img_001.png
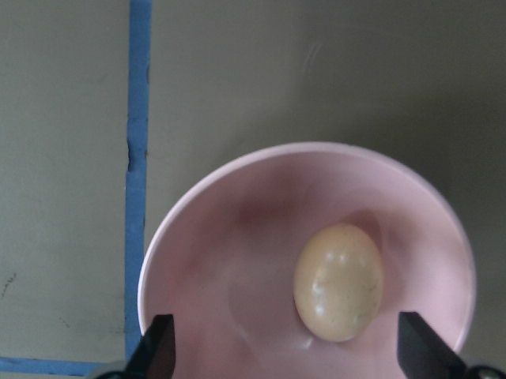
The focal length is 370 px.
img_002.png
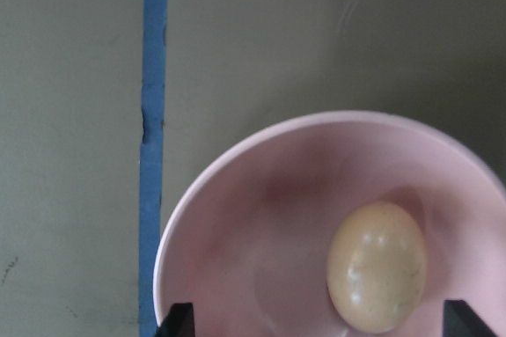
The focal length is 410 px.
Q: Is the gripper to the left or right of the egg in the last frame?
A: Left.
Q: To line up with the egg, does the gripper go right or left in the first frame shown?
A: Right.
